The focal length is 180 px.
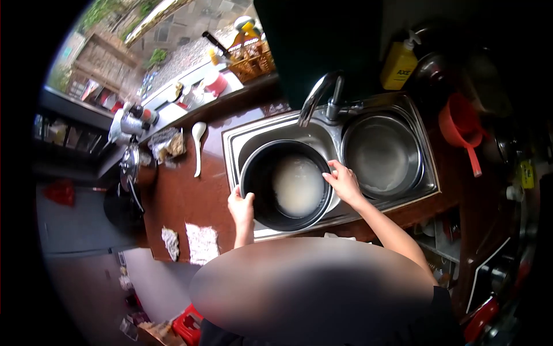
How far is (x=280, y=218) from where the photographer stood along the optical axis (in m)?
0.537

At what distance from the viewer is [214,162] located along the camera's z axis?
0.636 meters

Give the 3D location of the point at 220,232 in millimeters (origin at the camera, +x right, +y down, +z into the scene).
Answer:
(-297, 219, 602)

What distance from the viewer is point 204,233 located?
598 millimetres

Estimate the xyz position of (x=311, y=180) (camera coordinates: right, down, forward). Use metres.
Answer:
(0.037, 0.015, 0.520)

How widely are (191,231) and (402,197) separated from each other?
0.833 meters

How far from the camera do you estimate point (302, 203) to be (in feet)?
1.719

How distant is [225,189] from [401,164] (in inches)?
27.74

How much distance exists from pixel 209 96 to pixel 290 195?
1.581 ft

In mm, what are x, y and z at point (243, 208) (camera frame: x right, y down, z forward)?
(-126, 75, 387)

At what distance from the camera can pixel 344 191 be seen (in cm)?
38.9

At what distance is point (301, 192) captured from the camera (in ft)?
1.727

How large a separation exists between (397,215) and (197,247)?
78.1 centimetres

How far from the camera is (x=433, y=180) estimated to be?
21.47 inches

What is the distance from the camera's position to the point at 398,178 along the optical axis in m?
0.638

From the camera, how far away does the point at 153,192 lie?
0.659 metres
